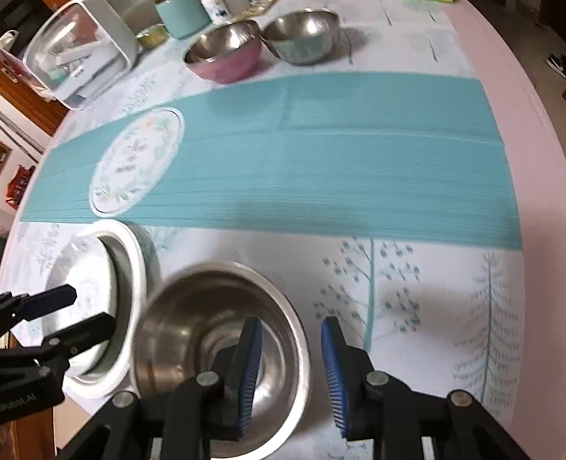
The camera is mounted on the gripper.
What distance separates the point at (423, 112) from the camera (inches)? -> 10.2 inches
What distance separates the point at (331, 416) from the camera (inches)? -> 6.9 inches
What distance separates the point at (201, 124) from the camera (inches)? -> 14.0 inches
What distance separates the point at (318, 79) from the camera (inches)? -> 12.8 inches
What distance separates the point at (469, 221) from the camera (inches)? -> 7.9 inches
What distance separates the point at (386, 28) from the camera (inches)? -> 13.6 inches
